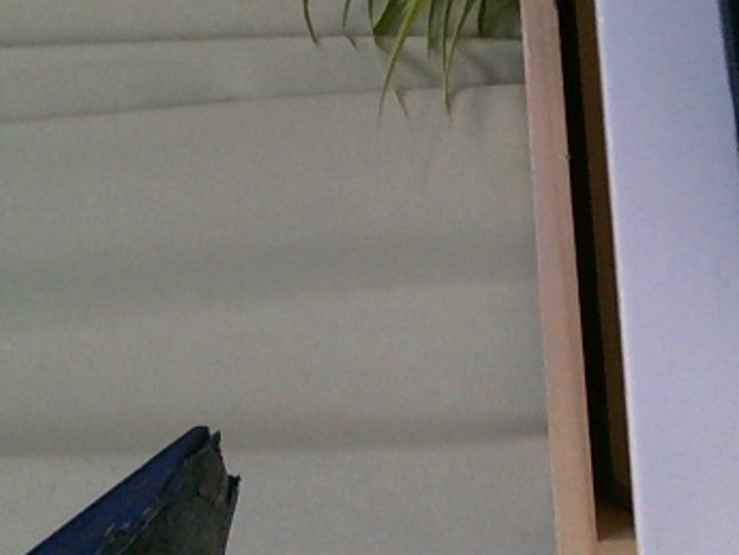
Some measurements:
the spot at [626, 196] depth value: 6.6 in.
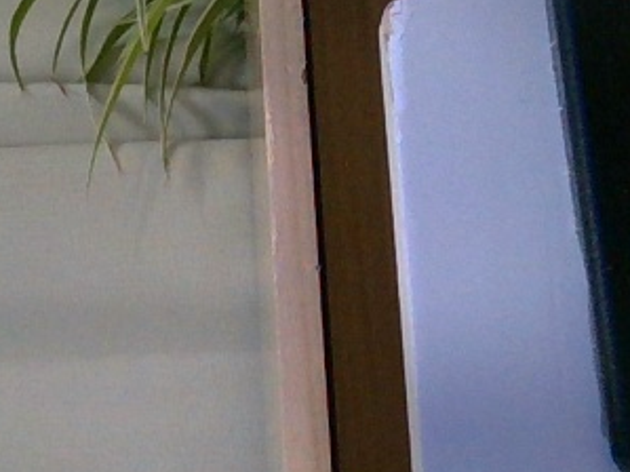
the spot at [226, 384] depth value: 19.0 in.
